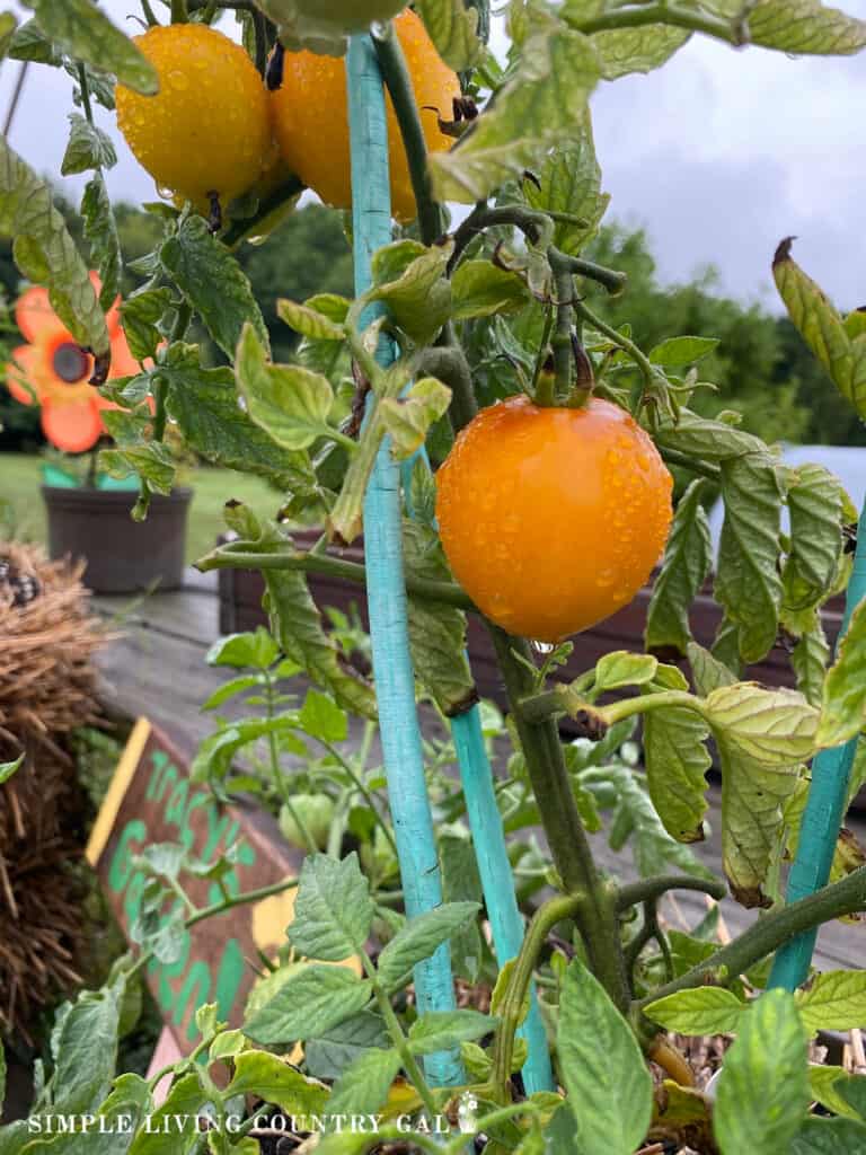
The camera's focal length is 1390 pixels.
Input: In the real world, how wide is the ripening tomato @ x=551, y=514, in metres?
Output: 0.070 m.
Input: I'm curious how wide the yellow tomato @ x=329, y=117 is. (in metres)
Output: 0.063 m.
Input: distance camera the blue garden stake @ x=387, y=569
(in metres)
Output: 0.451 m.
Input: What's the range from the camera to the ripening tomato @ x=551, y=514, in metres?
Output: 0.407 m.
